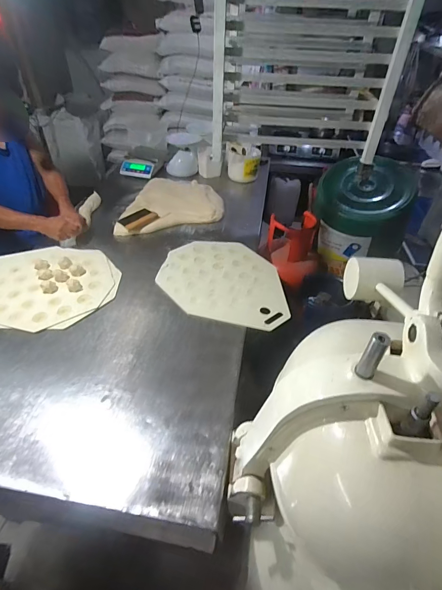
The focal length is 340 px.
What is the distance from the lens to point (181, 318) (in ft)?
3.402

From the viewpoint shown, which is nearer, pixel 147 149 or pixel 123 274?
pixel 123 274

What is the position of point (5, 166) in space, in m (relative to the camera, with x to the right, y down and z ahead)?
(-0.779, -0.464, 1.216)

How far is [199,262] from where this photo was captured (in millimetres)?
1252

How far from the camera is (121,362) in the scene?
92.7cm

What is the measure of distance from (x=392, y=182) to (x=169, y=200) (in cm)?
91.7

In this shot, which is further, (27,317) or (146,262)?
(146,262)

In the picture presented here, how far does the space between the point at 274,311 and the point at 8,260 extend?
0.957m

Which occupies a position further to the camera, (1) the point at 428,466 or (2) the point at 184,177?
(2) the point at 184,177

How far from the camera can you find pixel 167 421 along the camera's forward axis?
0.793 meters

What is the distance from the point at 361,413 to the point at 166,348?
0.591 m

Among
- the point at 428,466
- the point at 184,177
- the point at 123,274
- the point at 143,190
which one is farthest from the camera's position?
the point at 184,177

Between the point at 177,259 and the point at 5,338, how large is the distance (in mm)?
601

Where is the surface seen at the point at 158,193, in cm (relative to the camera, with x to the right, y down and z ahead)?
(-29.1, -47.2, 156.4)

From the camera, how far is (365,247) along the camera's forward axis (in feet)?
4.426

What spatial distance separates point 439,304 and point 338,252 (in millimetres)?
952

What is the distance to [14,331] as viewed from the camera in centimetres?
98.7

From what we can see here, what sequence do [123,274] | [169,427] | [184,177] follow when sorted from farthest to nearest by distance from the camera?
[184,177] → [123,274] → [169,427]

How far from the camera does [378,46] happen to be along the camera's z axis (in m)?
1.081

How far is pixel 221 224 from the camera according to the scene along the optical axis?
1.476 meters

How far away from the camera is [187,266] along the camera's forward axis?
4.056 ft

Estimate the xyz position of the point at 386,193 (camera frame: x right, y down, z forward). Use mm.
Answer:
(638, -392, 1298)

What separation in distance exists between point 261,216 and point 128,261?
2.200 feet
